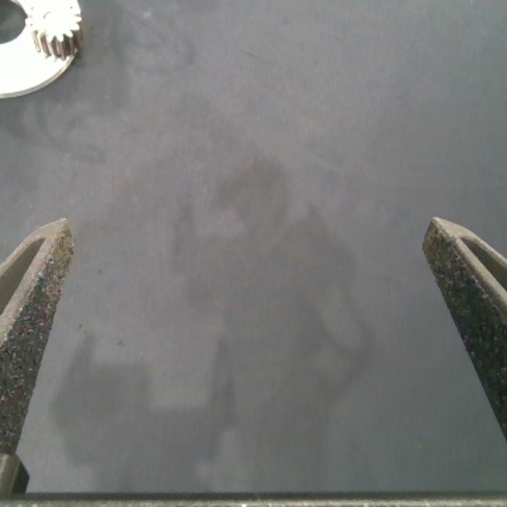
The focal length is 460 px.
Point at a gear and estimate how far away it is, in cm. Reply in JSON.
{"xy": [54, 26], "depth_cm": 36.8}
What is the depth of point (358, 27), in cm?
44.4
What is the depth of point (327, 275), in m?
0.389
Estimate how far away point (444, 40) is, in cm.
45.8
